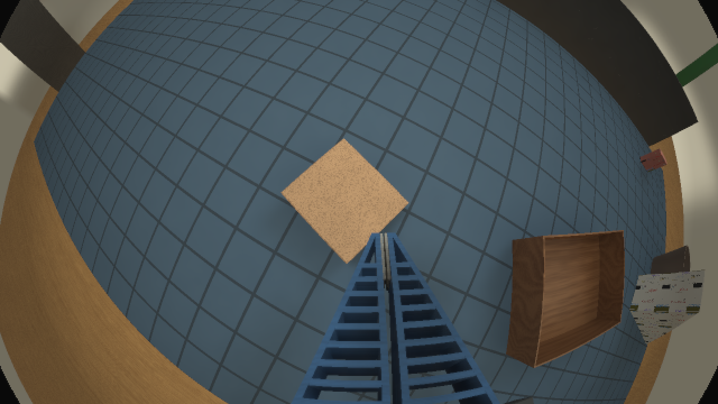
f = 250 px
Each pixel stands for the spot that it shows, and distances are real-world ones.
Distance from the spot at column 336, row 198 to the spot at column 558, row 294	0.235 m
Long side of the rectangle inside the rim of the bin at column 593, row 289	0.155 m
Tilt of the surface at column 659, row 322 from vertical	0°
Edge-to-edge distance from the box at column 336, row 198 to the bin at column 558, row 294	0.107 m
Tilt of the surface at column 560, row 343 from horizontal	90°
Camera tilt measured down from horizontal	77°
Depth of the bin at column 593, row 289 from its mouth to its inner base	0.038 m
